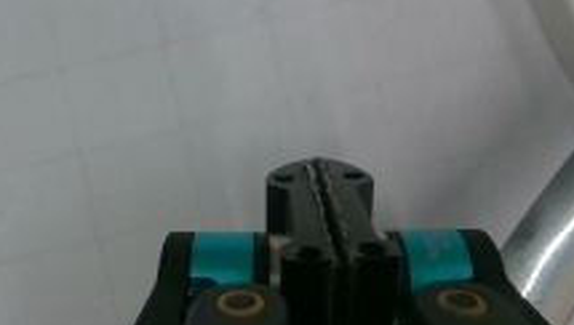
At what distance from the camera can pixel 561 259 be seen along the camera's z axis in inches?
3.76

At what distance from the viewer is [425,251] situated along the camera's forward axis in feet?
0.256

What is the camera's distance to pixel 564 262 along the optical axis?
96 millimetres

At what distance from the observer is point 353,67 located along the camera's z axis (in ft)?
0.423

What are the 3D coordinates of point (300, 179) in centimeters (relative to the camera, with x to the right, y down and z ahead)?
(0.2, 0.3, 9.7)

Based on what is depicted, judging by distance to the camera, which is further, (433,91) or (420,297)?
(433,91)

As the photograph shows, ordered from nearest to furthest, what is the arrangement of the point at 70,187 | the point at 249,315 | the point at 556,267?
the point at 249,315 → the point at 556,267 → the point at 70,187

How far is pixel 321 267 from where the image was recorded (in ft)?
0.242

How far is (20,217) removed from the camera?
126 millimetres

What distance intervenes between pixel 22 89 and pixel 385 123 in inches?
3.18

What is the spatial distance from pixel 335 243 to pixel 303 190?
0.014 meters

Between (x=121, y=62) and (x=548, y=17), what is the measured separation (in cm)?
9.2

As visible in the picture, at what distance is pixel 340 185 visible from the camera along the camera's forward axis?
94 mm

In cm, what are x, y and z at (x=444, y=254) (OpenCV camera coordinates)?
(2.1, 1.2, 7.8)

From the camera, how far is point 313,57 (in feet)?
0.423

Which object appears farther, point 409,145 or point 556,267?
point 409,145

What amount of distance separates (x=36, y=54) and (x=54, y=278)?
0.050 metres

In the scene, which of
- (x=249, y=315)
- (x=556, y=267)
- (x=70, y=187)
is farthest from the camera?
(x=70, y=187)

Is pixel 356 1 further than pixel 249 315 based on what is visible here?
Yes

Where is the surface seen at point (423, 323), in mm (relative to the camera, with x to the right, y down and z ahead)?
(15, 18, 66)

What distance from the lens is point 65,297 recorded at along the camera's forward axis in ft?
0.410

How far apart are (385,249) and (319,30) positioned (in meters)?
0.067
